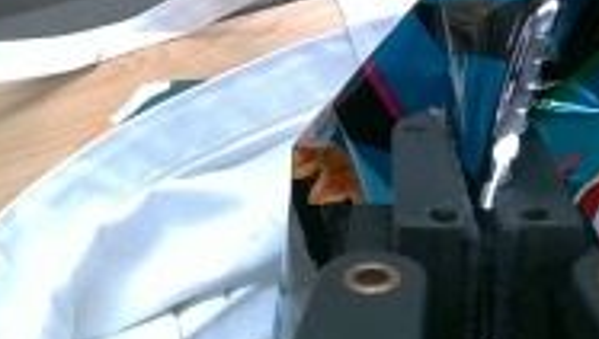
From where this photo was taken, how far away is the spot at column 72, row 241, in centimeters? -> Around 25.1cm.
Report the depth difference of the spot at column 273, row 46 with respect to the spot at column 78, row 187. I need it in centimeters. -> Around 16.2cm.
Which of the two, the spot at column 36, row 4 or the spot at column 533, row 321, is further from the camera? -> The spot at column 36, row 4.
